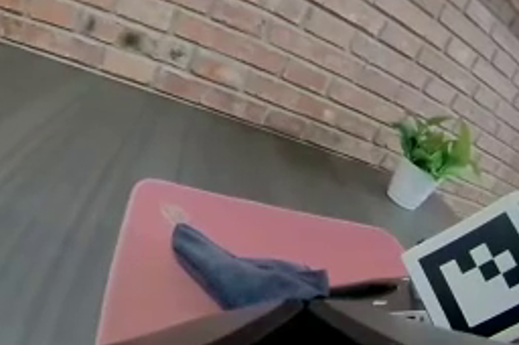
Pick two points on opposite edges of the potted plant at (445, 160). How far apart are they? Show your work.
Real span ≈ 16.2 cm
Edge pixels: (398, 163), (473, 159)
Apparent span = sqrt((473 - 398)^2 + (163 - 159)^2) = 75 px
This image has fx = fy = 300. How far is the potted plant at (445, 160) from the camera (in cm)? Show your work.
Distance = focal length * real span / apparent span = 300 * 16.2 / 75 = 64.8 cm
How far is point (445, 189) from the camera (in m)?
0.963
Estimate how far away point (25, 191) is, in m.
0.232
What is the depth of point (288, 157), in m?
0.618
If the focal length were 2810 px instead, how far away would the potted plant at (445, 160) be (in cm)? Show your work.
Distance = focal length * real span / apparent span = 2810 * 16.2 / 75 = 607.0 cm
